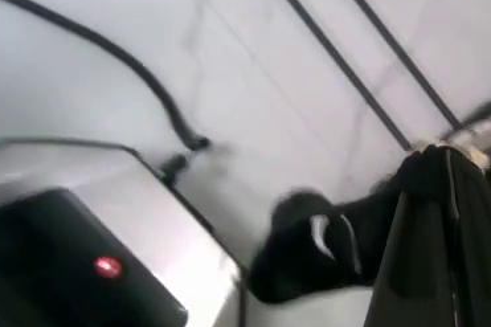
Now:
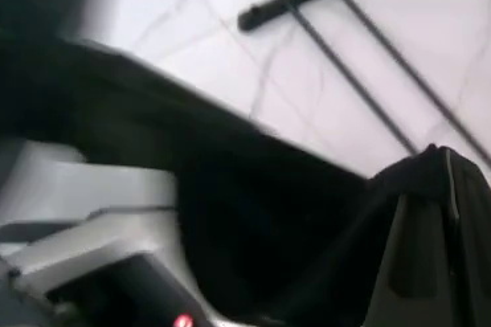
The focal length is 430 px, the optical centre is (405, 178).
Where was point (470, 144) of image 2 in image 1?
[424, 89]
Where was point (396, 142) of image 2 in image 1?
[347, 81]
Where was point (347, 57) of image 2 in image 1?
out of view
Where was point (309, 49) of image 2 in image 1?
out of view
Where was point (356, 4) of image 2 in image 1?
out of view
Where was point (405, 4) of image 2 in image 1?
out of view
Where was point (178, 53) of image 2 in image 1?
out of view
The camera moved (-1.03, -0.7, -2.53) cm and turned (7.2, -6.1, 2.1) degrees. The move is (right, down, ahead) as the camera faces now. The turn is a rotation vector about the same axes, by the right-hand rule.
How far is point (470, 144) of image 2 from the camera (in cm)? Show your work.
In image 1: (424, 89)
Lens distortion: small
Corrected for the turn = (424, 89) rotated by (-7.2, 6.1, -2.1) degrees = (467, 142)
Disparity in x = 467 - 470 = -3 px, too small to triangulate
Depth ~ 110.3 cm
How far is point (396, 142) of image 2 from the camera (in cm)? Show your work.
In image 1: (347, 81)
Lens distortion: small
Corrected for the turn = (347, 81) rotated by (-7.2, 6.1, -2.1) degrees = (391, 138)
Disparity in x = 391 - 396 = -5 px, too small to triangulate
Depth ~ 106.3 cm
